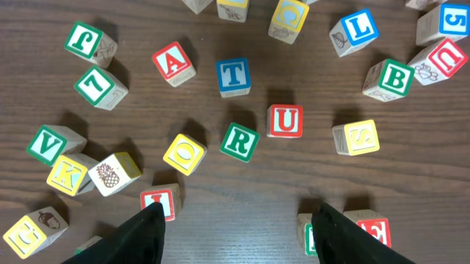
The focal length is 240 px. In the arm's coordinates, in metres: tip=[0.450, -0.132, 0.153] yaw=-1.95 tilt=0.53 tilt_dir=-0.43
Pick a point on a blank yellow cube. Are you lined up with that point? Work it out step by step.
Blank yellow cube: at (69, 179)
Going straight down, the gripper lands at: (231, 175)
Gap right in the picture ≈ -0.152 m
Gap up in the picture ≈ -0.002 m
Picture right, in the arm's axes = (cos(yaw), sin(yaw)) = (cos(-1.95), sin(-1.95)) = (-0.370, -0.929)
Picture up, in the arm's axes = (-sin(yaw), cos(yaw)) = (0.929, -0.370)
Move = gap right * picture right + gap up * picture up = -0.152 * (-0.370, -0.929) + (-0.002) * (0.929, -0.370) = (0.054, 0.142) m
Goal = tip + move = (0.450, -0.132) + (0.054, 0.142) = (0.504, 0.010) m
Distance to move = sqrt(0.054^2 + 0.142^2) = 0.152 m
Lined up (within 0.02 m)? 0.152 >= 0.02, so no
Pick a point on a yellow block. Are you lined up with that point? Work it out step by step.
Yellow block: at (25, 237)
Going straight down, the gripper lands at: (231, 175)
Gap right in the picture ≈ -0.191 m
Gap up in the picture ≈ -0.056 m
Picture right, in the arm's axes = (cos(yaw), sin(yaw)) = (cos(-1.95), sin(-1.95)) = (-0.370, -0.929)
Picture up, in the arm's axes = (-sin(yaw), cos(yaw)) = (0.929, -0.370)
Move = gap right * picture right + gap up * picture up = -0.191 * (-0.370, -0.929) + (-0.056) * (0.929, -0.370) = (0.019, 0.198) m
Goal = tip + move = (0.450, -0.132) + (0.019, 0.198) = (0.469, 0.066) m
Distance to move = sqrt(0.019^2 + 0.198^2) = 0.199 m
Lined up (within 0.02 m)? 0.199 >= 0.02, so no
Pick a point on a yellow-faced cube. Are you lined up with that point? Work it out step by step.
Yellow-faced cube: at (355, 135)
Going straight down, the gripper lands at: (231, 175)
Gap right in the picture ≈ 0.116 m
Gap up in the picture ≈ 0.041 m
Picture right, in the arm's axes = (cos(yaw), sin(yaw)) = (cos(-1.95), sin(-1.95)) = (-0.370, -0.929)
Picture up, in the arm's axes = (-sin(yaw), cos(yaw)) = (0.929, -0.370)
Move = gap right * picture right + gap up * picture up = 0.116 * (-0.370, -0.929) + 0.041 * (0.929, -0.370) = (-0.005, -0.123) m
Goal = tip + move = (0.450, -0.132) + (-0.005, -0.123) = (0.445, -0.255) m
Distance to move = sqrt((-0.005)^2 + (-0.123)^2) = 0.123 m
Lined up (within 0.02 m)? 0.123 >= 0.02, so no
